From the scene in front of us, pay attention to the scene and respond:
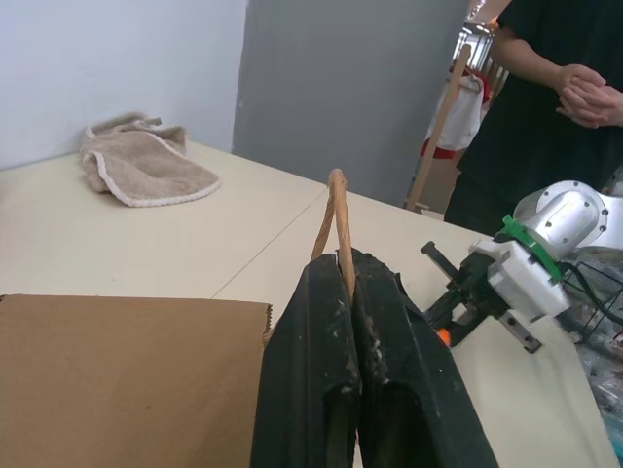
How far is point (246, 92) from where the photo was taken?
3.150 ft

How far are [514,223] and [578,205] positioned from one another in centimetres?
4.8

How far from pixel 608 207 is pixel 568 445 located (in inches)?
8.10

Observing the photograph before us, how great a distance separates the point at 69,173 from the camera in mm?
557

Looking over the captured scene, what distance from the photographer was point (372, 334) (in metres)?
0.061

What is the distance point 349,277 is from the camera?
0.075m

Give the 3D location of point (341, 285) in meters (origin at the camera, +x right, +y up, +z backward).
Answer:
(0.005, -0.009, -0.071)

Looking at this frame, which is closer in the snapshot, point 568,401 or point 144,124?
point 568,401

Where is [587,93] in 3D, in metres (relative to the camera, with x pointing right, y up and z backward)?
(0.512, 0.265, -0.705)

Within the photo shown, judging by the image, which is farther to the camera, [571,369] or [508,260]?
[571,369]

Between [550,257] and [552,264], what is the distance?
1.0 centimetres

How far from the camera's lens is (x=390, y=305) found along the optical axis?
0.067 meters

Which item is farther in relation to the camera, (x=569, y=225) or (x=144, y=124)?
(x=144, y=124)

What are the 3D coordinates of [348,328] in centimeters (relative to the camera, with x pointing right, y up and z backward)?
(0.6, -1.5, -6.2)

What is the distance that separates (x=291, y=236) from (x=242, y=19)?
0.619 metres

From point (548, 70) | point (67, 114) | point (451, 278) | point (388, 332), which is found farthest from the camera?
point (548, 70)

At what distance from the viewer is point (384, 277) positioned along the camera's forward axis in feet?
0.245

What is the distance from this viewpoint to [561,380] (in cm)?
38.7

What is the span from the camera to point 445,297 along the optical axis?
321 millimetres

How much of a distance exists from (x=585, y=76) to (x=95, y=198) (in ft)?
2.825

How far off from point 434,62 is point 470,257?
75.3cm

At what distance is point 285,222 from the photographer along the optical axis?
21.91 inches

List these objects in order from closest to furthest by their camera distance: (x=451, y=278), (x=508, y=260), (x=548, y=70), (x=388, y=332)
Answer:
(x=388, y=332)
(x=508, y=260)
(x=451, y=278)
(x=548, y=70)
